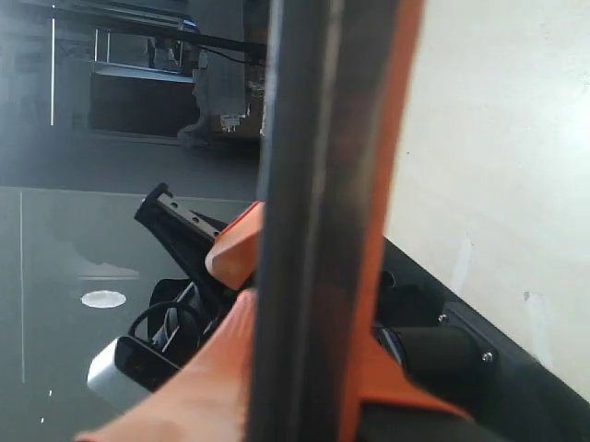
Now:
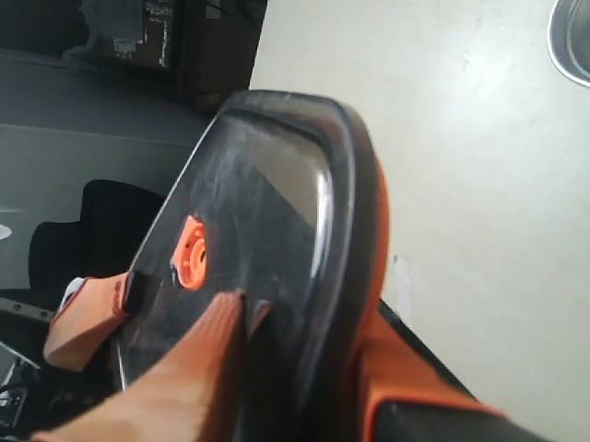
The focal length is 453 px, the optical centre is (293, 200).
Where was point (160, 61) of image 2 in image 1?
[261, 131]
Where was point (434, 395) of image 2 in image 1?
on the gripper
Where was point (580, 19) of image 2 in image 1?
out of view
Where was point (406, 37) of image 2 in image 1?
[514, 69]
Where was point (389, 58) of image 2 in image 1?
[498, 92]
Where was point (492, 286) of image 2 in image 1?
out of view
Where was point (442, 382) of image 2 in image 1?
on the gripper
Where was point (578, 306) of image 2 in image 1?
out of view
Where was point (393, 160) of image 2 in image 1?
[512, 192]
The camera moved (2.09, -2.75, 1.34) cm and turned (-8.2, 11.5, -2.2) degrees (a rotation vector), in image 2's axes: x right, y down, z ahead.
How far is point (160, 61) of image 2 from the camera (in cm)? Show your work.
Same point in image 1: (261, 131)
Lens distortion: small
Corrected for the turn = (261, 131) rotated by (8.2, -11.5, 2.2) degrees = (168, 56)
Parallax in x = 168 - 160 = 8 px, too small to triangulate
Estimated depth ~ 175.2 cm
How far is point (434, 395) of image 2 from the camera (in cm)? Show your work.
Same point in image 1: it moves with the camera, so can't triangulate
Estimated depth ~ 7.2 cm
